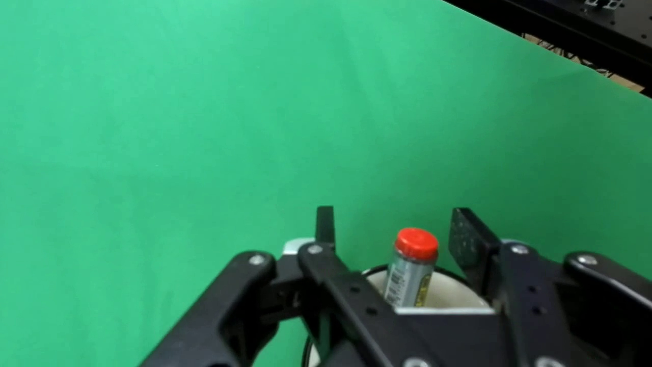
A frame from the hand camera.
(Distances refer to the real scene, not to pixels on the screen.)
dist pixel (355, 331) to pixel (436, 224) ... 21 centimetres
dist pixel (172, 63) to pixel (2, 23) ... 17 centimetres
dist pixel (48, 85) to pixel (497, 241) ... 37 centimetres
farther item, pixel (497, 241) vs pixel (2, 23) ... pixel (2, 23)
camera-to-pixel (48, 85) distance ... 32 centimetres
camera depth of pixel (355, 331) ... 8 centimetres
